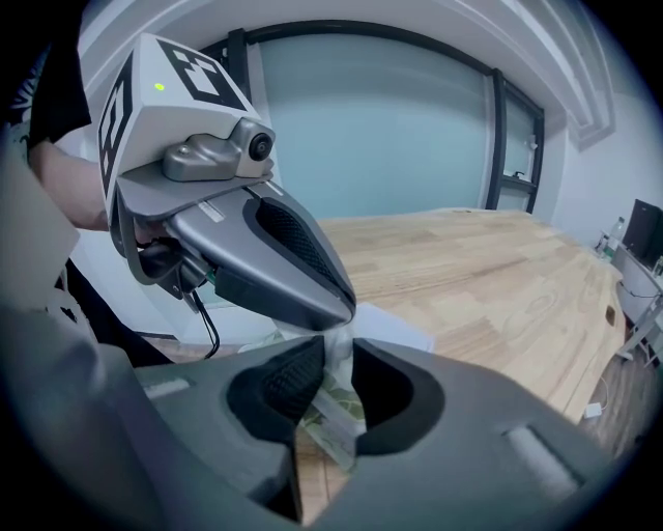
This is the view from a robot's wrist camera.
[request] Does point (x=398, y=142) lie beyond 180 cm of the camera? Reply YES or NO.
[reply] NO.
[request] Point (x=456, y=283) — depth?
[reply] About 24 cm.
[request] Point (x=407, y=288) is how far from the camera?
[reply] About 25 cm.
